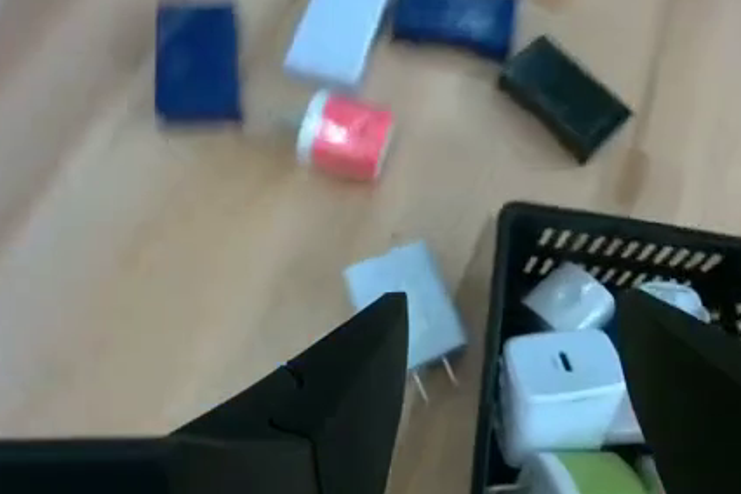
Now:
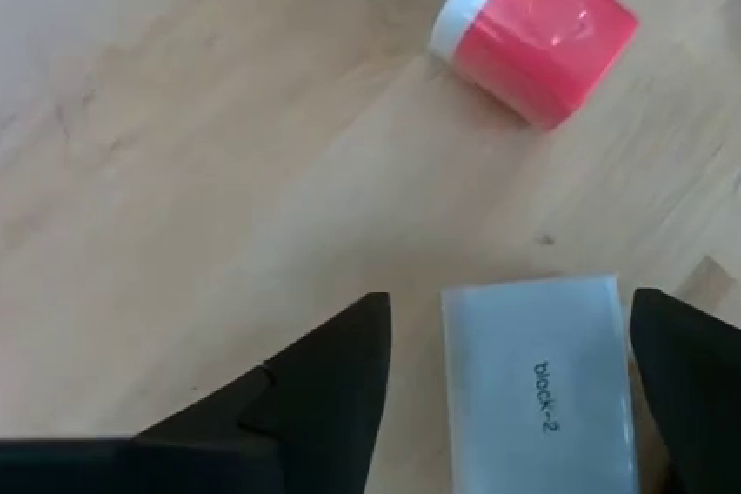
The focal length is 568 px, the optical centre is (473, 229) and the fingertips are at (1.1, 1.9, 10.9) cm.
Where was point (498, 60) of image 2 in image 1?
[330, 158]
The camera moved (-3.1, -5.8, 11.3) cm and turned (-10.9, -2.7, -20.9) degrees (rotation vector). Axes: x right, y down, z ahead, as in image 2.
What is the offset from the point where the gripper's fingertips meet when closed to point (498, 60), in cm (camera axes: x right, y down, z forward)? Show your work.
In image 1: (330, 158)
Lens distortion: small
With the camera's turn undone = (330, 158) rotated by (10.9, 2.7, 20.9) degrees = (407, 3)
Disparity in x = 407 − 498 = -91 px
Pixels from centre = 407 − 473 = -66 px
Depth = (focal length × move right − pixels from centre × move ahead) ÷ disparity = (568 × (-3.1) − (-66) × 11.3) ÷ (-91) = (-1760.8 − (-745.8)) ÷ (-91) = -1015 ÷ (-91) = 11.2 cm
Right of the camera = (x − centre x) × depth ÷ focal length = (498 − 473) × 11.2 ÷ 568 = 0.5 cm
Down from the camera = (y − centre y) × depth ÷ focal length = (60 − 229) × 11.2 ÷ 568 = -3.3 cm
Offset = (right, down, depth) − fingertips = (0.5, -3.3, 11.2) − (1.1, 1.9, 10.9) = (-0.6, -5.2, 0.3) cm
Is that point where the fingertips would close? no
